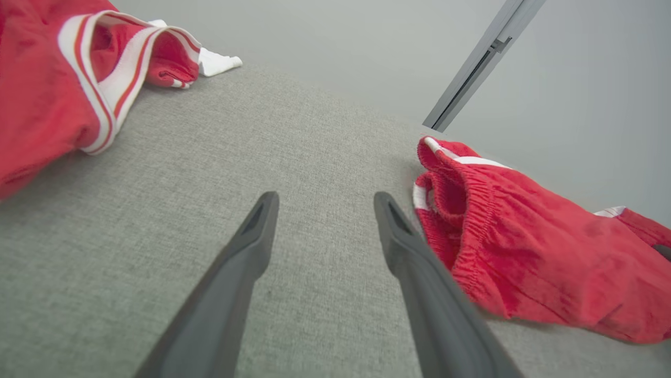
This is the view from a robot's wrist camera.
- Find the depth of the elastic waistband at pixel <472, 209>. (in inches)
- It's roughly 6.5 in from the lens.
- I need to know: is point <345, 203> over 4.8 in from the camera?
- yes
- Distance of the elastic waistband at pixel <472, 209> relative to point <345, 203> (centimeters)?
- Approximately 8.4 cm.
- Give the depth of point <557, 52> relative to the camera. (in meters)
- Maybe 0.536 m.
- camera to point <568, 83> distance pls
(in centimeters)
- About 56.9 cm from the camera.
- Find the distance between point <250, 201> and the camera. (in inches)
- Depth: 6.5 in.
